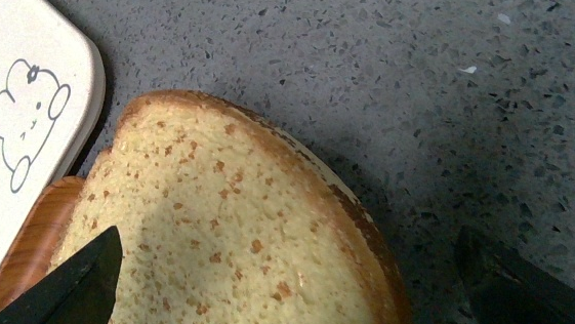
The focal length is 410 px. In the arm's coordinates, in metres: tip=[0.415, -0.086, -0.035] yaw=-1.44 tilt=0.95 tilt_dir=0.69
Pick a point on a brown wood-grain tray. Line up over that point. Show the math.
Brown wood-grain tray: at (25, 265)
Going straight down, the gripper lands at: (279, 237)
Offset right in the picture ≈ -0.149 m
Offset up in the picture ≈ -0.014 m
Picture right, in the arm's axes = (cos(yaw), sin(yaw)) = (cos(-1.44), sin(-1.44)) = (0.130, -0.991)
Picture up, in the arm's axes = (-sin(yaw), cos(yaw)) = (0.991, 0.130)
Move = offset right × picture right + offset up × picture up = -0.149 × (0.130, -0.991) + (-0.014) × (0.991, 0.130) = (-0.033, 0.146) m
New position = tip + move = (0.415, -0.086) + (-0.033, 0.146) = (0.382, 0.060) m
Distance to move = √((-0.033)² + 0.146²) = 0.150 m
Lined up to begin with (within 0.02 m)? 0.150 ≥ 0.02, so no
